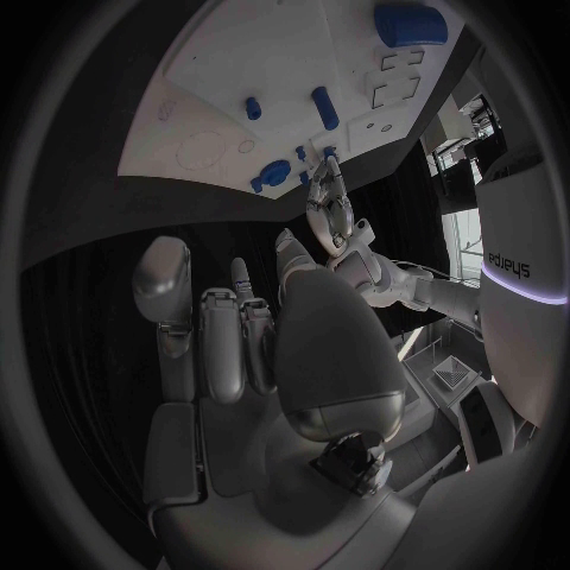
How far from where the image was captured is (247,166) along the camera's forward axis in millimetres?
234

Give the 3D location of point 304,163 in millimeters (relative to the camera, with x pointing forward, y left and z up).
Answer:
(297, -50, 203)

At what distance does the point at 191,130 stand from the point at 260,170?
0.523ft

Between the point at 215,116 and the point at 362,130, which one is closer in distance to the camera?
the point at 215,116

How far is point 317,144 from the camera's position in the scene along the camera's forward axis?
0.226m

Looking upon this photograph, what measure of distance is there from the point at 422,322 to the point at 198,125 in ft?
6.069

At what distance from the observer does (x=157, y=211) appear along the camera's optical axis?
0.725ft

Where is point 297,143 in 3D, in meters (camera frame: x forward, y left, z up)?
(0.221, -0.027, 0.184)

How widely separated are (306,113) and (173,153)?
15.8 centimetres

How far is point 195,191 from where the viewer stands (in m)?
0.235

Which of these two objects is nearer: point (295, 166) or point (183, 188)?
point (183, 188)

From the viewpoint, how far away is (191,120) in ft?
0.358

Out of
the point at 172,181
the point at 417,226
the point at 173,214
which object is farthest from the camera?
the point at 417,226

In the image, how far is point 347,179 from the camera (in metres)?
0.504

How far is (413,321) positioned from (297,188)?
4.986 feet

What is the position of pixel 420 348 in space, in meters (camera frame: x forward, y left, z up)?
(1.770, -2.102, -0.777)

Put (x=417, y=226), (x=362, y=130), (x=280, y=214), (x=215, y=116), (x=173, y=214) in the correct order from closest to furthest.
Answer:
(x=215, y=116) < (x=362, y=130) < (x=173, y=214) < (x=280, y=214) < (x=417, y=226)

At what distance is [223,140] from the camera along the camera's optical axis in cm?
15.8

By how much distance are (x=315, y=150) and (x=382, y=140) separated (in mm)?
178

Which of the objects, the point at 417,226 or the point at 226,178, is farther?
the point at 417,226

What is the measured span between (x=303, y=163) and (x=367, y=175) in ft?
1.293

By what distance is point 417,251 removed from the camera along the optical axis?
1.181 metres

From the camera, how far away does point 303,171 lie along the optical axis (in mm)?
333
